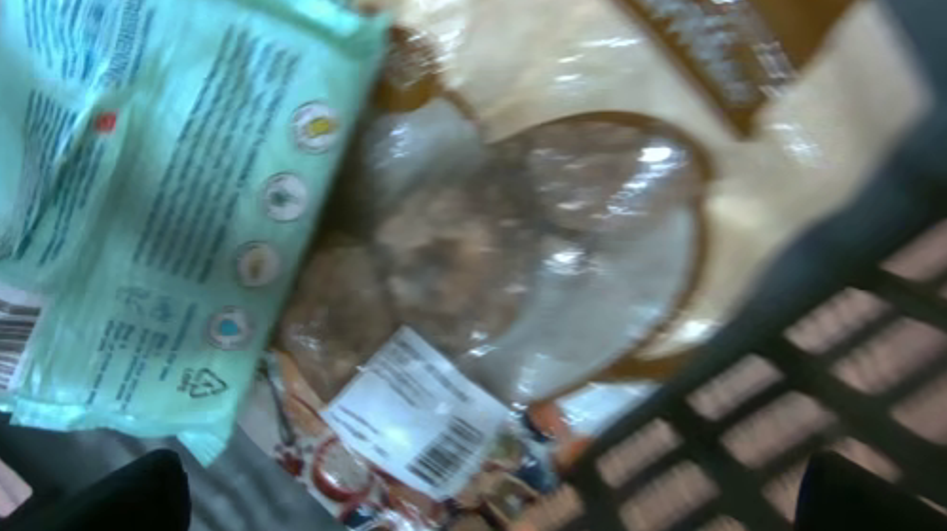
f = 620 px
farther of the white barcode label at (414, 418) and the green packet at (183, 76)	The white barcode label.
